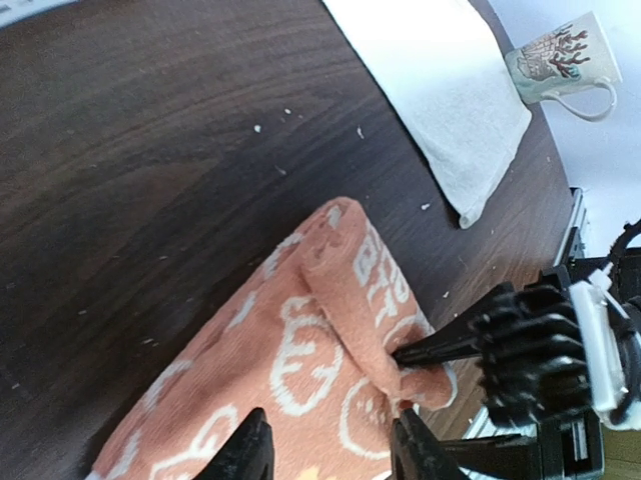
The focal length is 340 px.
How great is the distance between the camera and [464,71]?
0.27 meters

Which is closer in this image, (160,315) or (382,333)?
(160,315)

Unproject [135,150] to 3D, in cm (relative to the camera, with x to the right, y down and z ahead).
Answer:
(-8.3, -4.3, 12.5)

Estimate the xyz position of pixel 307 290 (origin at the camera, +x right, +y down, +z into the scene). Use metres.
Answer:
(-0.009, 0.018, 0.146)

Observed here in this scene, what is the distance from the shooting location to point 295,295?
144 millimetres

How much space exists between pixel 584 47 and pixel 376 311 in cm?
37.4

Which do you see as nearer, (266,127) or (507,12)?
(266,127)

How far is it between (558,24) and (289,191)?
0.51m

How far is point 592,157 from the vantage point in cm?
43.1

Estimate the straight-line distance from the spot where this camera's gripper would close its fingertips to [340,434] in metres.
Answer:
0.07

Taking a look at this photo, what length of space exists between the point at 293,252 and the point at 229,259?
0.03 meters

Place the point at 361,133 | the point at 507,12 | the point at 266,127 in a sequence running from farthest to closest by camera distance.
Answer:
the point at 507,12 → the point at 361,133 → the point at 266,127

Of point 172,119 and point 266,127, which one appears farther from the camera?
point 266,127

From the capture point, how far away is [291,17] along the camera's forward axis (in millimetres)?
174

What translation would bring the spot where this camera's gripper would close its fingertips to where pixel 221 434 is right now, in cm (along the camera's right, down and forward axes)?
(-4.6, 2.4, 2.8)

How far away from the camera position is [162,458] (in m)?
0.10

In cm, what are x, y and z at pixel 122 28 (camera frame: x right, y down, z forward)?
(-10.1, -10.8, 11.9)

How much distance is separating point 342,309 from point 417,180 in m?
0.12

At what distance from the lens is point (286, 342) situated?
13.8cm

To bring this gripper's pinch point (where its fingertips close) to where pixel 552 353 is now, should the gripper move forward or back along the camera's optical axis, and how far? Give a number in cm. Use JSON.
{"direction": "back", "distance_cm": 3.0}

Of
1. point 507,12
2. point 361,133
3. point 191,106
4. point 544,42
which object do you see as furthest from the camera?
point 507,12

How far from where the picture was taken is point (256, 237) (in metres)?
0.15

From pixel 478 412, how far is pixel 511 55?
41.1 centimetres

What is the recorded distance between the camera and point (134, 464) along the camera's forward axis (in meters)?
0.10

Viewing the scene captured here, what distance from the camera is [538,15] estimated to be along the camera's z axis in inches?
14.05

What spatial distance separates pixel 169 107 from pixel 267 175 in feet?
0.19

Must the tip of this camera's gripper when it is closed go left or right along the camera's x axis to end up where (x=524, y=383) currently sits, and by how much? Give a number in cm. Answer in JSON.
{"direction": "right", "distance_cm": 4.3}
